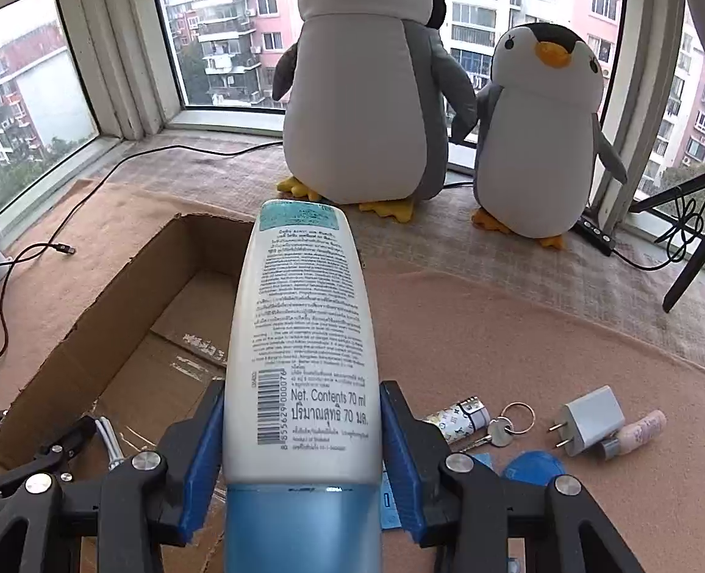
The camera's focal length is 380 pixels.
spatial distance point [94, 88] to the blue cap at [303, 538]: 68 centimetres
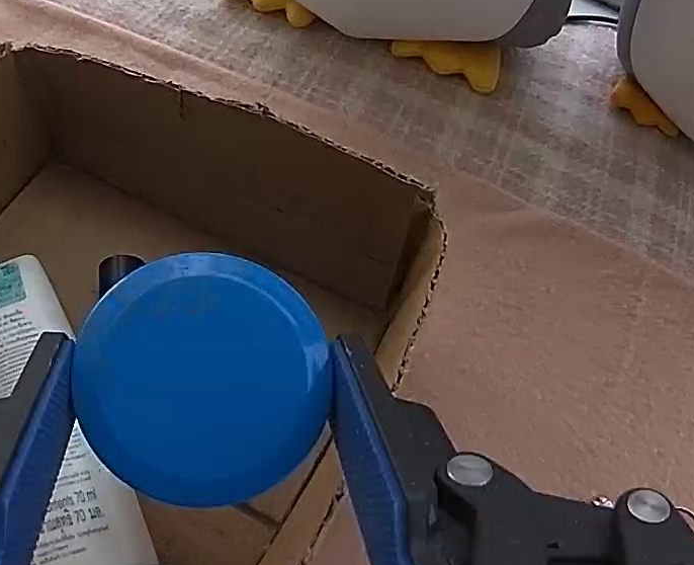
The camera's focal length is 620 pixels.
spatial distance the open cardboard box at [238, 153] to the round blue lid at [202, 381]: 10 centimetres
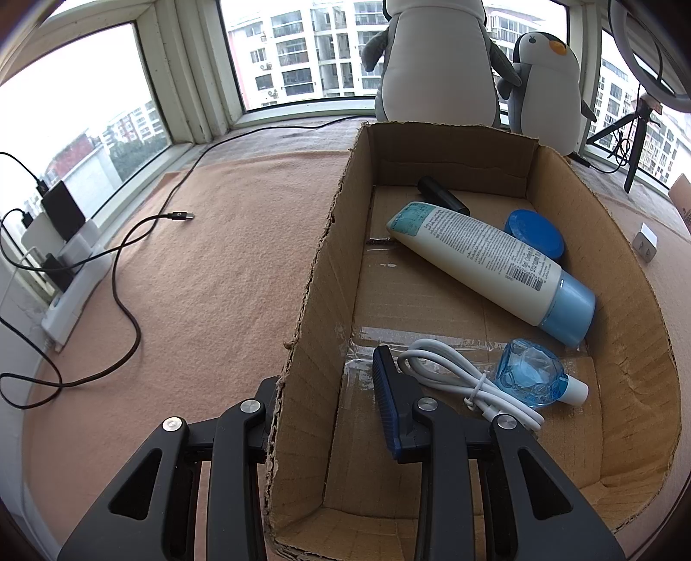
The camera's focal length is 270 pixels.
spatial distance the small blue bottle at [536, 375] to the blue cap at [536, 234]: 10 centimetres
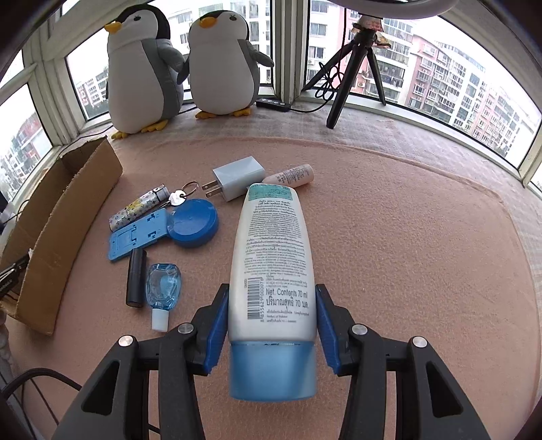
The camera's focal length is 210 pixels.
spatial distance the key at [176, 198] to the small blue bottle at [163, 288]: 11 centimetres
